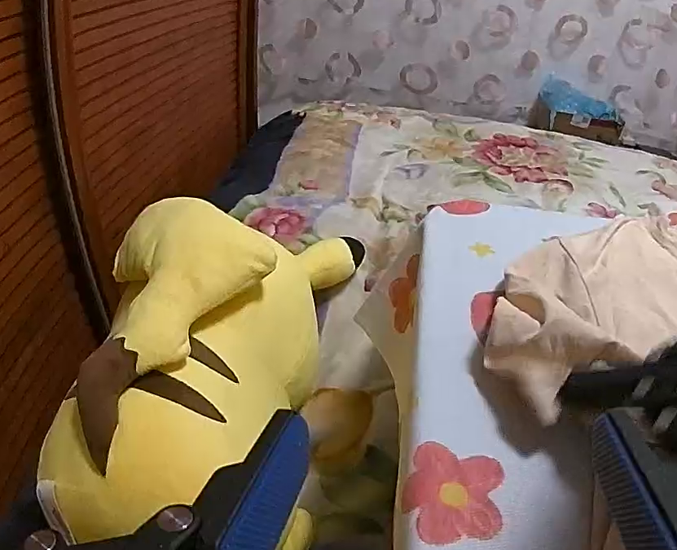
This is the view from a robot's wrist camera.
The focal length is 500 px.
Estimate the camera's range to point 46,507. (Unit: inches) Digits only. -> 12.1
Estimate the camera's range to point 513,508. (Unit: inches) Digits only. -> 7.4
Estimate the camera's range to point 114,133. (Unit: inches) Digits only. -> 26.6
Estimate the camera's range to point 172,327. (Unit: inches) Digits only. -> 14.7
Estimate the camera's range to point 150,58. (Unit: inches) Digits only. -> 28.7
Estimate the camera's range to point 231,387. (Unit: inches) Digits only. -> 15.6
